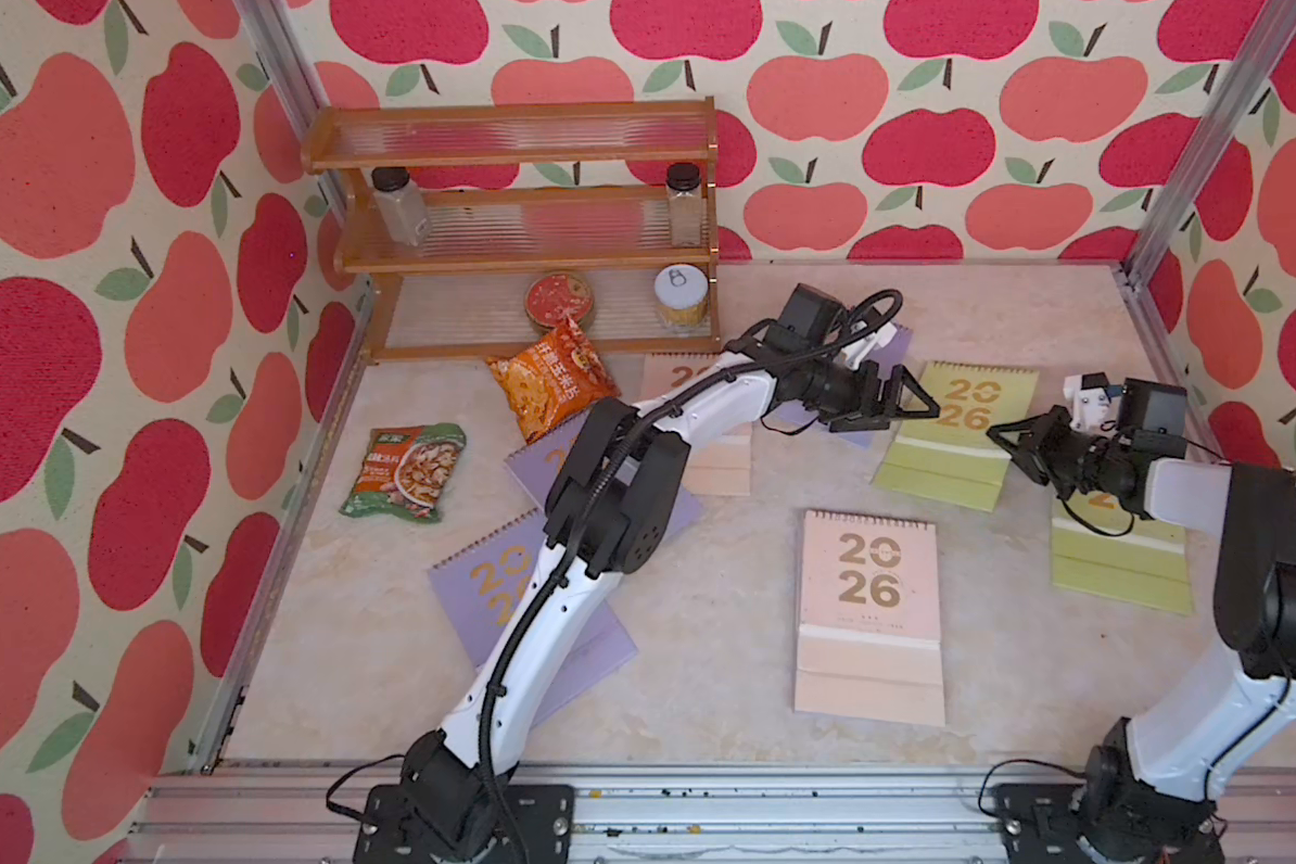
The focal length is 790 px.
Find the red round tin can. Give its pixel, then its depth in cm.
(554, 295), 113.5 cm
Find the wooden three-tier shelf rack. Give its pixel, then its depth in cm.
(472, 229), 116.9 cm
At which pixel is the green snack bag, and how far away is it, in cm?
(409, 470), 98.0 cm
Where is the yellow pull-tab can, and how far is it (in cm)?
(680, 289), 111.7 cm
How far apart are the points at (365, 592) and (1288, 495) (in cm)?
89.0
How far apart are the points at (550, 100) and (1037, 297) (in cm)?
76.1
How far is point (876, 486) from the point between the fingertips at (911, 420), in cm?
9.4
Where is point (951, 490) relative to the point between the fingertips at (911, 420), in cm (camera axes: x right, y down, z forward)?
4.7, 8.4, -0.7
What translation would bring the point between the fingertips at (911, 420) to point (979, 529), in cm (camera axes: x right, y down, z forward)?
7.6, 12.8, -2.3
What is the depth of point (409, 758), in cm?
68.7
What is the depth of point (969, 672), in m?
0.84
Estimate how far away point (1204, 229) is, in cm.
111.4
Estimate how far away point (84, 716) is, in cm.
69.3
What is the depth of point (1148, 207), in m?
1.19
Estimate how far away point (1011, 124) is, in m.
1.09
